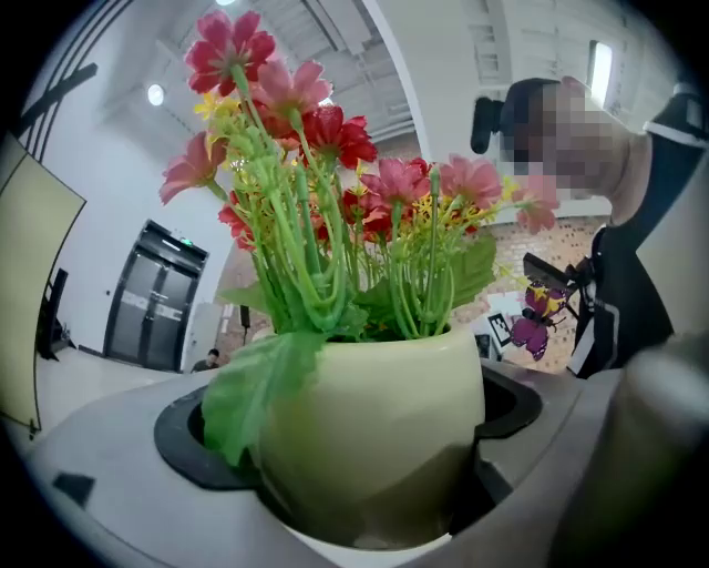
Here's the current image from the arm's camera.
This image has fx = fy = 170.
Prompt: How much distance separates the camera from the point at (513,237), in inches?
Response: About 53.6 inches.

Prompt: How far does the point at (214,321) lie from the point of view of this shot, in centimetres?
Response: About 307.8 centimetres.

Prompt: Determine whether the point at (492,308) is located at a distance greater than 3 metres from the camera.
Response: No.

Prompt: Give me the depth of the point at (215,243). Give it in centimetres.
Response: About 389.5 centimetres.

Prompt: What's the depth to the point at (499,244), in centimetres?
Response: About 141.4 centimetres.

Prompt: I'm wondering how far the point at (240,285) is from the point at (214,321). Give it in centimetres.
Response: About 111.0 centimetres.

